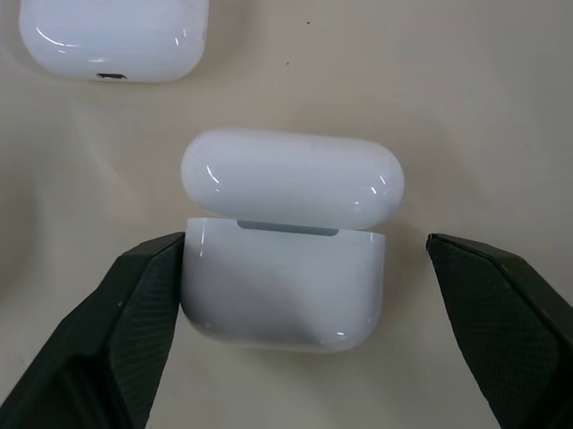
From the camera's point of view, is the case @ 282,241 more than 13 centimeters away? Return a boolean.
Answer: false
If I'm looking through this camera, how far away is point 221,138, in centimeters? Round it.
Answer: 8 centimeters
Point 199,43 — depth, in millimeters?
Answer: 96 millimeters
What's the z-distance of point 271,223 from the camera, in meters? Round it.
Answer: 0.08 meters
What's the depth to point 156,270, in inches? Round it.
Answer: 3 inches
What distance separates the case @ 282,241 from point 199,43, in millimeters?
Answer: 60 millimeters
